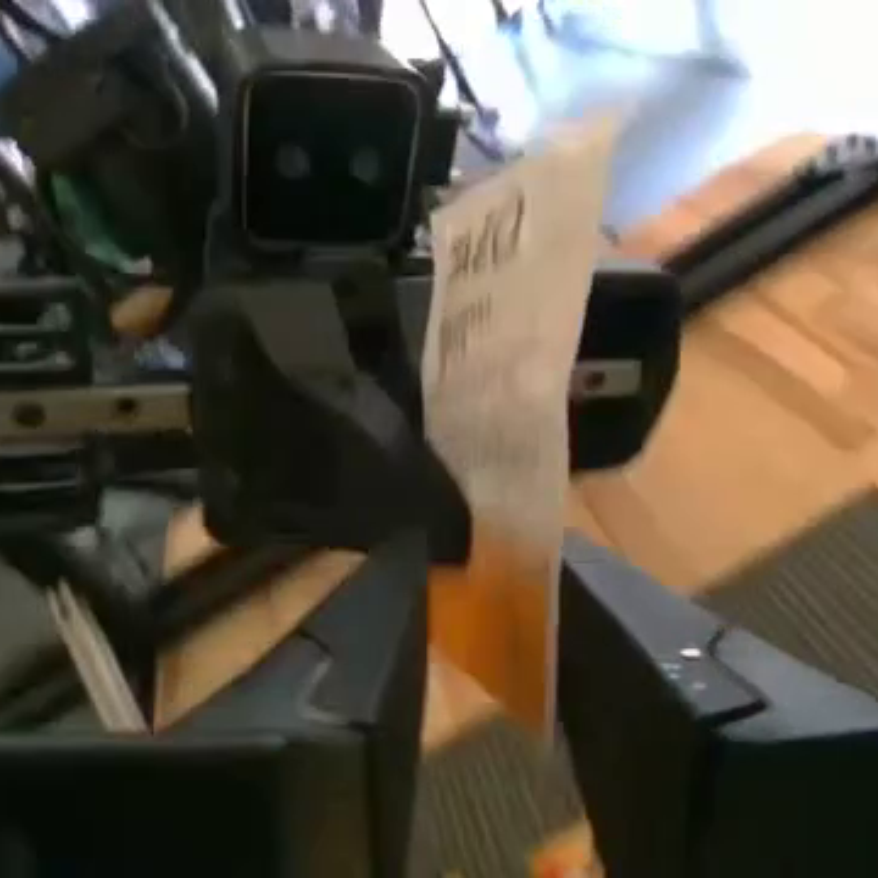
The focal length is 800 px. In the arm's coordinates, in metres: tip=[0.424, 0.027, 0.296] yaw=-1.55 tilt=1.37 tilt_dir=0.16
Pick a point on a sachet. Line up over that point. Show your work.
Sachet: at (506, 367)
Going straight down, the gripper lands at: (514, 596)
Offset right in the image ≈ 0.013 m
Offset up in the image ≈ 0.015 m
Image right, in the arm's axes = (cos(yaw), sin(yaw)) = (cos(-1.55), sin(-1.55)) = (0.021, -1.000)
Image up, in the arm's axes = (-sin(yaw), cos(yaw)) = (1.000, 0.021)
Move = offset right × image right + offset up × image up = 0.013 × (0.021, -1.000) + 0.015 × (1.000, 0.021) = (0.015, -0.013) m
New position = tip + move = (0.424, 0.027) + (0.015, -0.013) = (0.439, 0.014) m
Length of the move = √(0.015² + (-0.013)²) = 0.01985 m
Lined up already (within 0.02 m)? 0.01985 < 0.02, so yes
